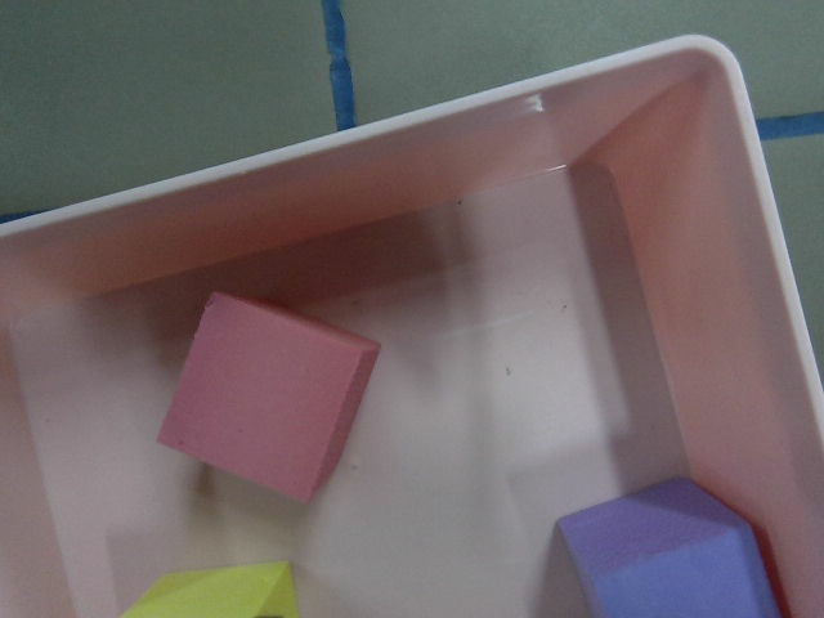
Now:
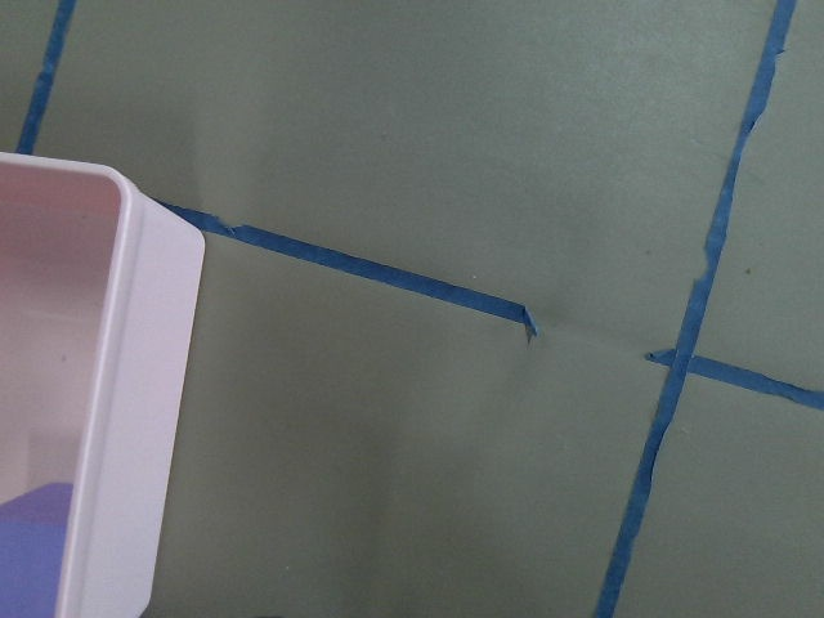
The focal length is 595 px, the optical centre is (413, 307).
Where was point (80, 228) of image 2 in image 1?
[464, 215]
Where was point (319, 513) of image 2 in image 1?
out of view
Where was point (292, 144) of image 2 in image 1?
[669, 18]
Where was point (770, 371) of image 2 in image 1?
out of view
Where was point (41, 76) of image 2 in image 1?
[334, 66]
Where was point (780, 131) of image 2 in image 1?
out of view
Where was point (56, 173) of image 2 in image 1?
[609, 77]
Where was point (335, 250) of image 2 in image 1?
[773, 115]
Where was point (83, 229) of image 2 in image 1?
[468, 215]
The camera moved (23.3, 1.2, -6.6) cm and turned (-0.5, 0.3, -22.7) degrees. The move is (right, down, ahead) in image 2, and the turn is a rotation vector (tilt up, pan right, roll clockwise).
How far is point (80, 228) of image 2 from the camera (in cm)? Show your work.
Match in image 1: (464, 215)
Lens distortion: small
Corrected for the turn = (464, 215) rotated by (0.5, -0.3, 22.7) degrees = (494, 236)
Shift in x = 494 - 80 = 414 px
Pixels from centre = 494 - 413 = 81 px
Depth = (focal length * move right - pixels from centre * move ahead) / shift = (595 * 23.3 - 81 * (-6.6)) / 414 = (13863.5 - (-534.6)) / 414 = 14398.1 / 414 = 34.8 cm
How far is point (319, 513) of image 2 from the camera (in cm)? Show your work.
Match in image 1: out of view, so can't triangulate
Depth: about 33.9 cm
